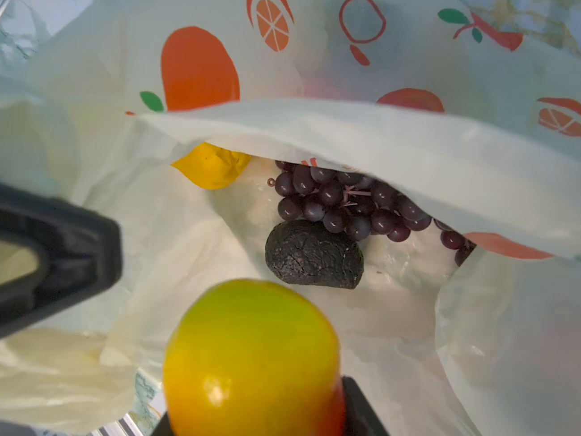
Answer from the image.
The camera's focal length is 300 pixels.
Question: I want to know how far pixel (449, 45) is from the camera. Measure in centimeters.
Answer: 19.7

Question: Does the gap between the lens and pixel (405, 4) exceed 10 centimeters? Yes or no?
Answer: Yes.

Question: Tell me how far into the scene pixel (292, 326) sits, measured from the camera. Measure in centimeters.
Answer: 7.4

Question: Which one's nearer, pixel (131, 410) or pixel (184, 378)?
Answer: pixel (184, 378)

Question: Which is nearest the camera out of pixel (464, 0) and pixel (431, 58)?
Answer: pixel (431, 58)

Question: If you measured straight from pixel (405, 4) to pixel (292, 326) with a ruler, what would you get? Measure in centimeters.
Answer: 22.2

